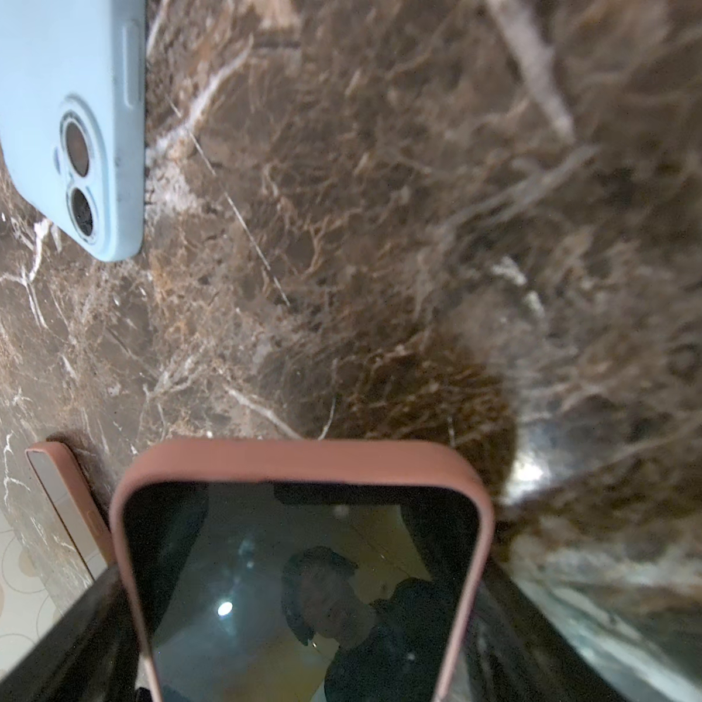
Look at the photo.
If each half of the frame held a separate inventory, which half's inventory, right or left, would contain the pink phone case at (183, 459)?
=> left
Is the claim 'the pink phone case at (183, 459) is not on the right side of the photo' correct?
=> yes
